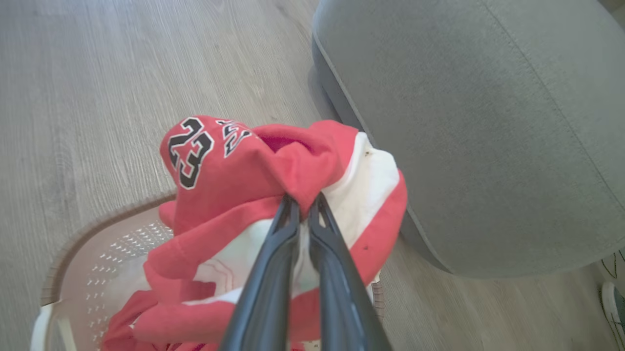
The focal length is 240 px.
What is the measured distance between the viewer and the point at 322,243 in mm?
79

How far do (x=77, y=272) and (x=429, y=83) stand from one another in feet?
1.376

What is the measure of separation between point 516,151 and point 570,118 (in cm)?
5.8

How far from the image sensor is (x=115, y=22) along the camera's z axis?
1.419ft

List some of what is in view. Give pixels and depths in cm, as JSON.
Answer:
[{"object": "basket", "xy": [98, 239], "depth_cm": 20.2}, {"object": "seat", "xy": [488, 122], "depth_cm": 26.8}]

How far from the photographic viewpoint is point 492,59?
25.5 centimetres

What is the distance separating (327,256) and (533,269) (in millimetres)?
370

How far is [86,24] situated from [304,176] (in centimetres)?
57.1

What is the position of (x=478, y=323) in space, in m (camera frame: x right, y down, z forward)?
(0.371, 0.344, 0.507)

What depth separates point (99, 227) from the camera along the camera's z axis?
19.9 centimetres

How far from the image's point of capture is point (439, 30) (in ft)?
0.924

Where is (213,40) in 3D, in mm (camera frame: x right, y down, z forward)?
(-206, -273, 503)

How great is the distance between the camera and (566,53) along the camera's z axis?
0.245m

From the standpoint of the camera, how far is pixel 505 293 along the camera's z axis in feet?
1.883

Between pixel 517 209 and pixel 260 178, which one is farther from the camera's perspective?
pixel 517 209

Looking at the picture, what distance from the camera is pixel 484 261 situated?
325 millimetres

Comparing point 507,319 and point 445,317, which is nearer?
point 445,317

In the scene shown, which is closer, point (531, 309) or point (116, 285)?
point (116, 285)
